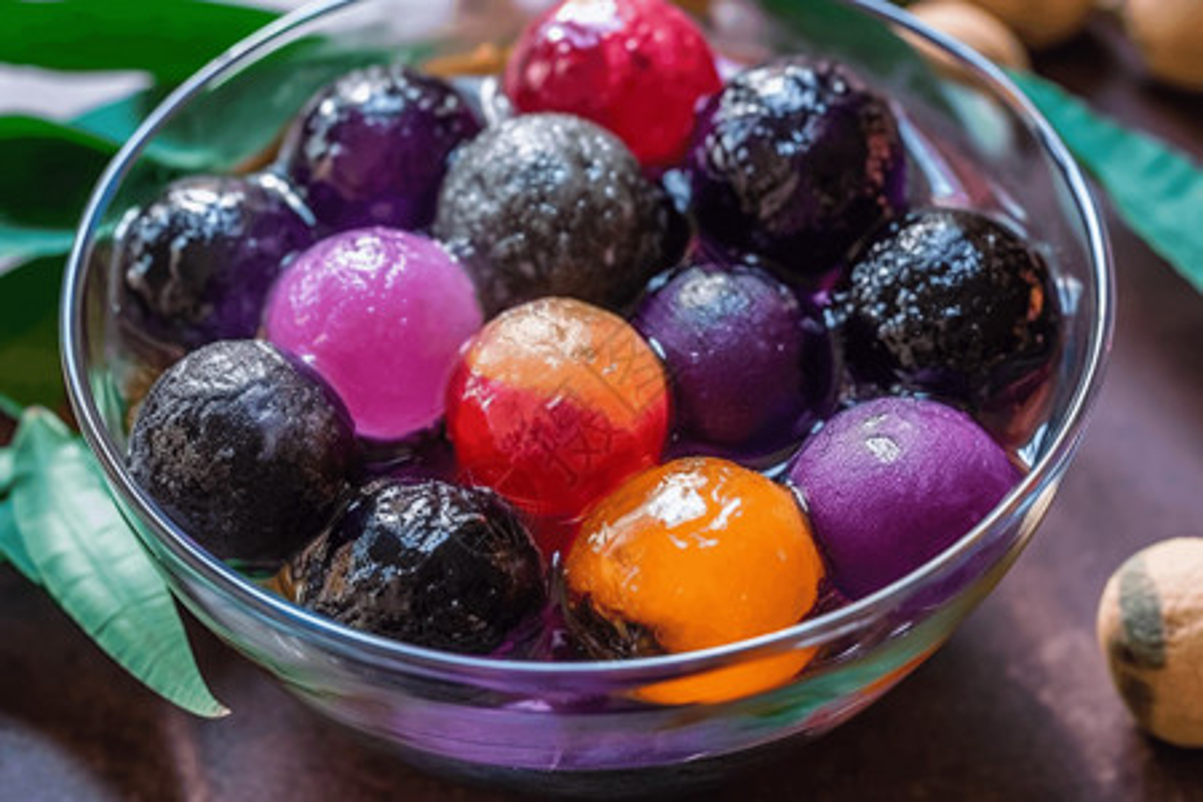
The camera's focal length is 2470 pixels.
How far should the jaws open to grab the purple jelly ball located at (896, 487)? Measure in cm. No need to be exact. Approximately 2 centimeters.
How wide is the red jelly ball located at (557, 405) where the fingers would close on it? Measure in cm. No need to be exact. Around 3 centimeters, I'd say.
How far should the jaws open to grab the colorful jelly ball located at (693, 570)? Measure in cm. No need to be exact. roughly 3 centimeters
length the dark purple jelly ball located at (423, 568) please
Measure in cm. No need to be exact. Around 3 centimeters, longest side.
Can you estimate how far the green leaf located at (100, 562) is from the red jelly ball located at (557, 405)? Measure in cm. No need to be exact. Looks like 8 centimeters.
